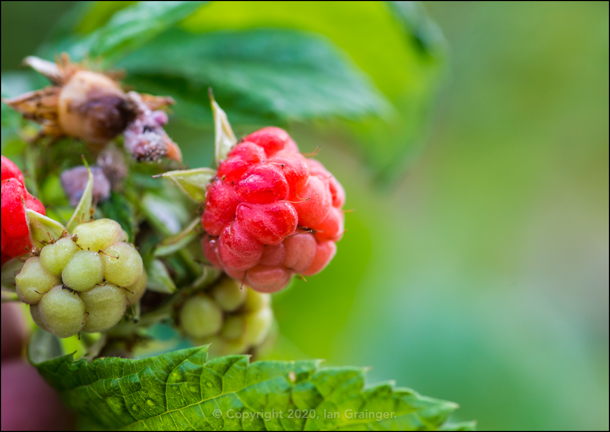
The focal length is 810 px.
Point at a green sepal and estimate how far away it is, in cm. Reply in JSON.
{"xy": [83, 203], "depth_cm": 8.3}
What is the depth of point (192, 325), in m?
0.093
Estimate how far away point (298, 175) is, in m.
0.079
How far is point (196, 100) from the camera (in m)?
0.113
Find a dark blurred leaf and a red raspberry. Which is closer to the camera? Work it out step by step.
Dark blurred leaf: at (256, 73), depth: about 11.9 cm
Red raspberry: at (272, 212), depth: about 7.7 cm
Comparison: 7.7 < 11.9
Closer to the camera: red raspberry
